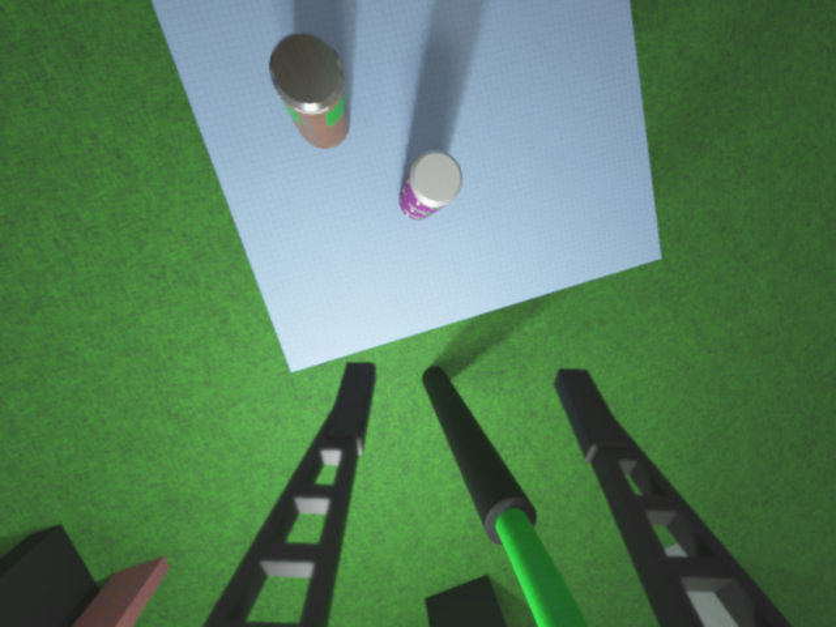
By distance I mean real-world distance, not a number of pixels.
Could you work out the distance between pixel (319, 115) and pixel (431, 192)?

roughly 13 centimeters

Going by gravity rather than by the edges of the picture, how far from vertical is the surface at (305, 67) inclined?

roughly 90°

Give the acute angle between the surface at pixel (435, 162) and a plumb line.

roughly 90°

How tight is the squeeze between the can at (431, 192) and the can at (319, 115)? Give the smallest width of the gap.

roughly 9 centimeters

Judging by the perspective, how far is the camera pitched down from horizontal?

roughly 77°

